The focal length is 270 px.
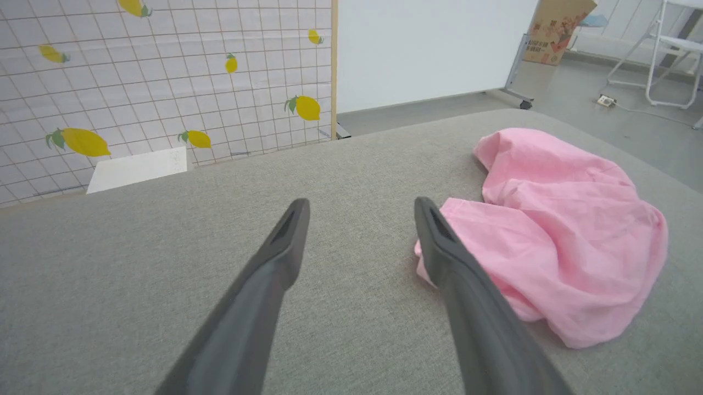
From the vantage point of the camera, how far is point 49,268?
0.218m

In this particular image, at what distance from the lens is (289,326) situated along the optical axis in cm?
19.5

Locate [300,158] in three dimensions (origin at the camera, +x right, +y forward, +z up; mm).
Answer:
(-65, 364, 39)

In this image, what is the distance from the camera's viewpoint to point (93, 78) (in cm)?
56.1

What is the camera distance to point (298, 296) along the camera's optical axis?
21.3 centimetres

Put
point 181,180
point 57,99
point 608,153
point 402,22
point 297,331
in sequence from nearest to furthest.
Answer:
1. point 297,331
2. point 181,180
3. point 608,153
4. point 57,99
5. point 402,22

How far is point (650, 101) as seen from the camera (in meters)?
1.745

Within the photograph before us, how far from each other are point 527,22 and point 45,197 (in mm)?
1866

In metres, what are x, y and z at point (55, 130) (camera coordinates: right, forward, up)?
(-0.657, 0.581, 0.128)

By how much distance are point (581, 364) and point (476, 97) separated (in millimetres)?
1476

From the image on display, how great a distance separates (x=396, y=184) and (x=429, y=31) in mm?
972

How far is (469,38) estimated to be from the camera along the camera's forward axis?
1153mm

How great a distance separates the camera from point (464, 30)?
1.116 m

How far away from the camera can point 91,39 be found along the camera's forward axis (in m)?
0.522

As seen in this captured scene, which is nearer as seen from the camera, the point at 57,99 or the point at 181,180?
the point at 181,180

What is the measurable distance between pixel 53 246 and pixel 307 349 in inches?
9.92

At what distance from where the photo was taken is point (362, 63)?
100.5 centimetres

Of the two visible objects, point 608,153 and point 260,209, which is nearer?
point 260,209

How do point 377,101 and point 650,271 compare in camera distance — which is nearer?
point 650,271

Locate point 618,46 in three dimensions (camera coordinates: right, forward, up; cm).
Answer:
(231.0, 220.5, 120.7)

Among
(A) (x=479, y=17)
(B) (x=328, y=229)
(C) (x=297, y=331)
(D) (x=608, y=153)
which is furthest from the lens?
(A) (x=479, y=17)

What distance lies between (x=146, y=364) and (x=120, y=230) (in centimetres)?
14.1

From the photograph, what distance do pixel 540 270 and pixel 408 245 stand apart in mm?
105
